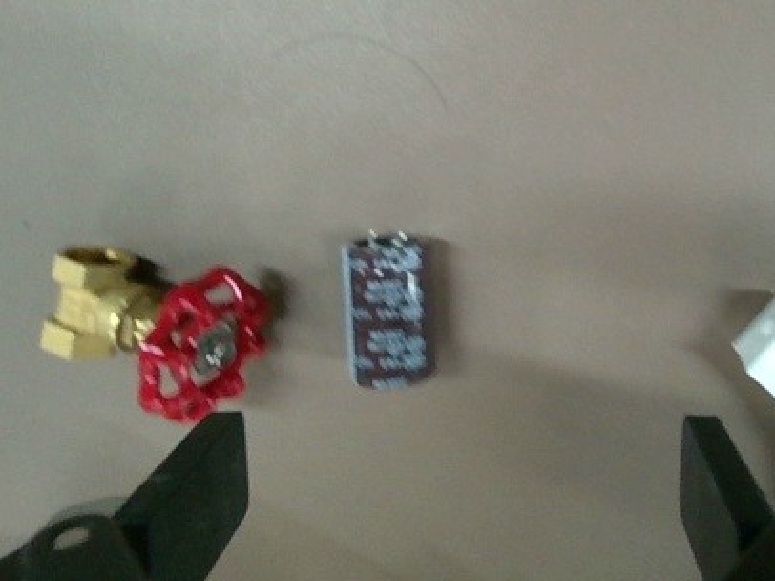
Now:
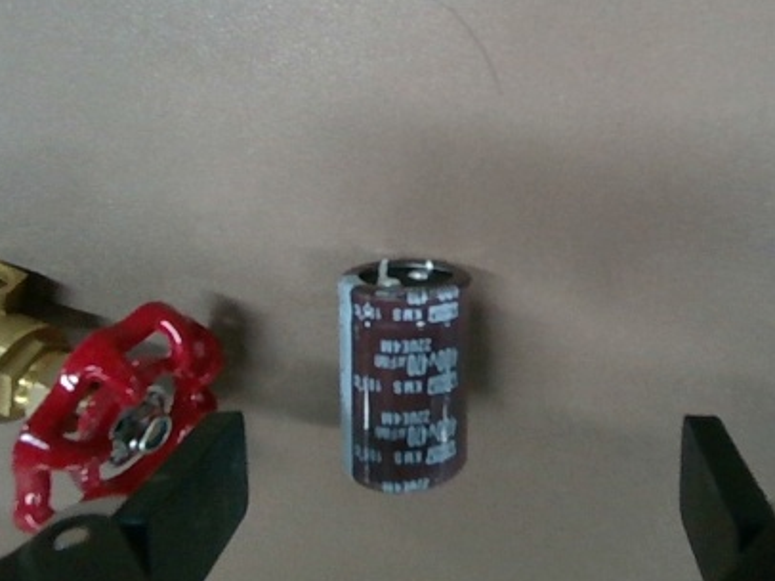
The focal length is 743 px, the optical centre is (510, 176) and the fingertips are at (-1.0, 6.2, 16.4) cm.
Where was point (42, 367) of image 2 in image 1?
[150, 313]
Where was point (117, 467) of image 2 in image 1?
[200, 375]
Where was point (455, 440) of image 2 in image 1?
[425, 355]
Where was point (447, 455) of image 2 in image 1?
[419, 364]
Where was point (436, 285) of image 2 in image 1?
[406, 246]
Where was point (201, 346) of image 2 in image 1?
[252, 300]
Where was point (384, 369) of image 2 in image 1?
[370, 302]
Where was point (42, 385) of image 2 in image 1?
[151, 322]
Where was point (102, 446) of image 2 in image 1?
[193, 356]
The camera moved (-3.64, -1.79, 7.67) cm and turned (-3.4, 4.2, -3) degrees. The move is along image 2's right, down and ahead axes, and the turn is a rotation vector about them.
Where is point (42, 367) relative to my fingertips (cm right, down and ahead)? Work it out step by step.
In image 1: (150, 313)
Lens distortion: small
Without the rotation = (150, 313) rotated by (3.4, -4.2, 3) degrees = (78, 251)
Parallax in y = 251 - 367 = -116 px
Pixels from centre = 251 - 176 = 75 px
Depth = (focal length × move down - pixels from centre × move ahead) / parallax = (743 × (-1.79) - 75 × 7.67) / (-116) = (-1329.97 - 575.25) / (-116) = -1905.22 / (-116) = 16.4 cm
Right of the camera = (x - centre x) × depth / focal length = (42 - 510) × 16.4 / 743 = -10.3 cm
Down from the camera = (y - centre y) × depth / focal length = (367 - 176) × 16.4 / 743 = 4.2 cm
From the fingertips = (right, down, depth) - fingertips = (-10.3, 4.2, 16.4) - (-1.0, 6.2, 16.4) = (-9.3, -2.0, 0.0) cm
Would closing now pinch that exact spot? no
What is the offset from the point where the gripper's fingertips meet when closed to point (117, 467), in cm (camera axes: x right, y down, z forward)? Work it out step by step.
In image 1: (200, 375)
Lens distortion: small
Without the rotation = (200, 375) rotated by (3.4, -4.2, 3) degrees = (130, 316)
Parallax in y = 316 - 467 = -151 px
Pixels from centre = 316 - 176 = 140 px
Depth = (focal length × move down - pixels from centre × move ahead) / parallax = (743 × (-1.79) - 140 × 7.67) / (-151) = (-1329.97 - 1073.8) / (-151) = -2403.77 / (-151) = 15.9 cm
Right of the camera = (x - centre x) × depth / focal length = (117 - 510) × 15.9 / 743 = -8.4 cm
Down from the camera = (y - centre y) × depth / focal length = (467 - 176) × 15.9 / 743 = 6.2 cm
From the fingertips = (right, down, depth) - fingertips = (-8.4, 6.2, 15.9) - (-1.0, 6.2, 16.4) = (-7.4, 0.0, -0.5) cm
Would closing now pinch that exact spot? no
